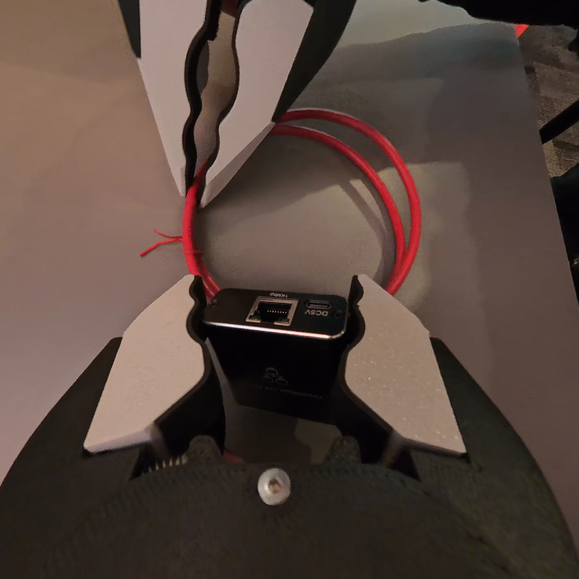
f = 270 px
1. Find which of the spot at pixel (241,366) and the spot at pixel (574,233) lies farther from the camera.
The spot at pixel (574,233).
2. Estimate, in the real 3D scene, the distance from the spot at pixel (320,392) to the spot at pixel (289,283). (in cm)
8.0 cm.
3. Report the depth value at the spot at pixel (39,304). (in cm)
13.5 cm.
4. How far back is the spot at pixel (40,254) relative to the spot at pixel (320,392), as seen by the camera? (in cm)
3.8 cm.
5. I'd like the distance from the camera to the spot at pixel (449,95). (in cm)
25.5 cm.
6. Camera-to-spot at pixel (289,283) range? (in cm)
17.0 cm.
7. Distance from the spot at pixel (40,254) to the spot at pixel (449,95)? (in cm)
33.6 cm.
